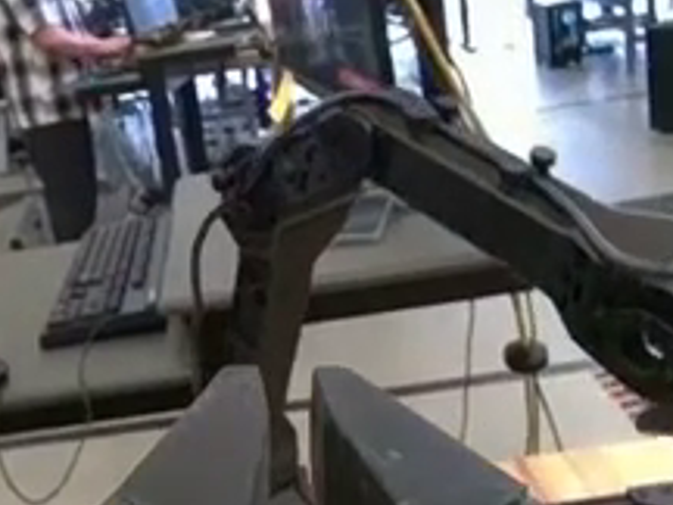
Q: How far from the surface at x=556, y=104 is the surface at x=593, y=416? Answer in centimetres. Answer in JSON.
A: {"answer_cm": 390.3}
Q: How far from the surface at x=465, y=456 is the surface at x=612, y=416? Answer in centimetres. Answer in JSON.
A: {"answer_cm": 290.4}
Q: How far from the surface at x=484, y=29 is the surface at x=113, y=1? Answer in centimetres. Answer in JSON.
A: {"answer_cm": 275.9}
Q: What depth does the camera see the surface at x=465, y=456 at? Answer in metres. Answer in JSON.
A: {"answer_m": 0.086}
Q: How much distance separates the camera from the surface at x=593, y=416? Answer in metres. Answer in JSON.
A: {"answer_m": 2.879}
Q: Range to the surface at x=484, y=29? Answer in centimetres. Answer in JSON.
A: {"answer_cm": 634.5}
